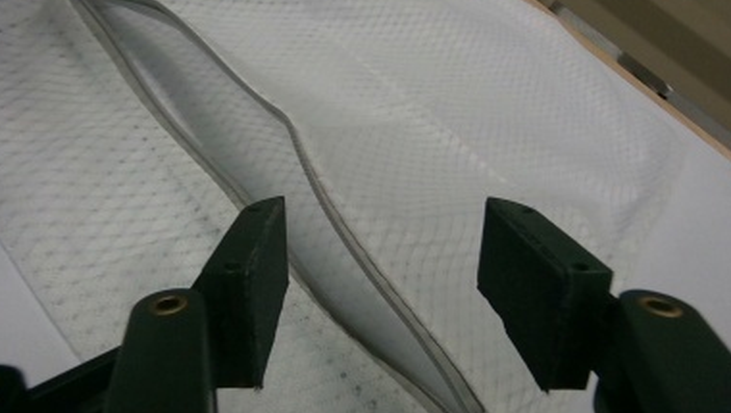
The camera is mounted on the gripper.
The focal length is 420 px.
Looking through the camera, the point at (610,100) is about 319 mm away.
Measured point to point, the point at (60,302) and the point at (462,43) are 282 mm apart.
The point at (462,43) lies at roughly 301 mm from the camera.
